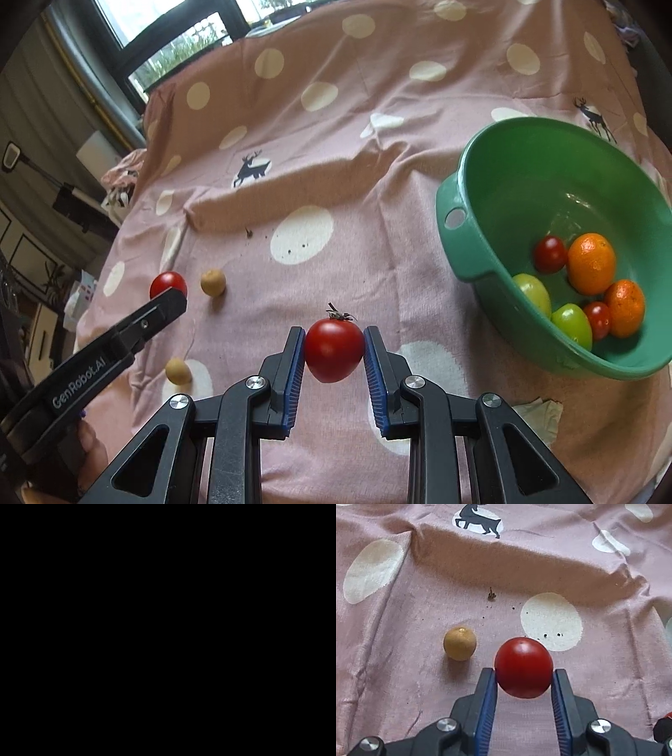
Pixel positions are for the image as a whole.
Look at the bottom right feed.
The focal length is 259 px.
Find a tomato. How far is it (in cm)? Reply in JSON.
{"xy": [523, 674], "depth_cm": 11.2}
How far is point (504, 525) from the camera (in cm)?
33.8
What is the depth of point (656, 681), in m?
0.231
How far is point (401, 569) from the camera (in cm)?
21.4
